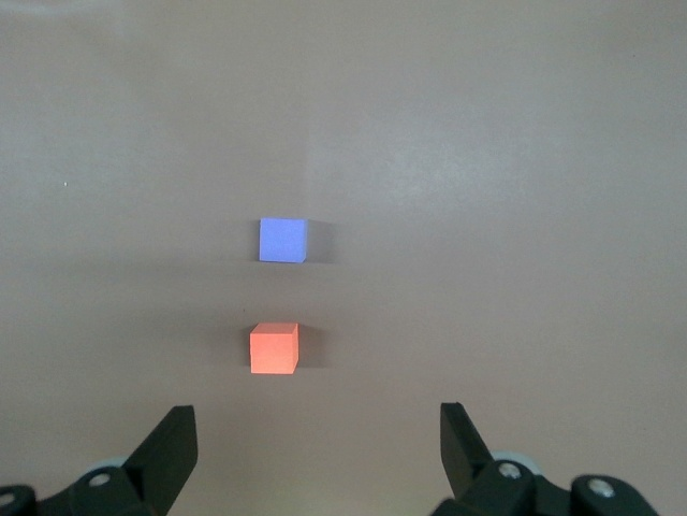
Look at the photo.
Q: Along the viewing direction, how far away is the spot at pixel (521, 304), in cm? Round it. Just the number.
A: 64
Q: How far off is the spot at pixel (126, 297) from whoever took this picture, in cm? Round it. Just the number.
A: 66
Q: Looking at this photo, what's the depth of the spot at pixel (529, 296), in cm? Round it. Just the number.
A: 64
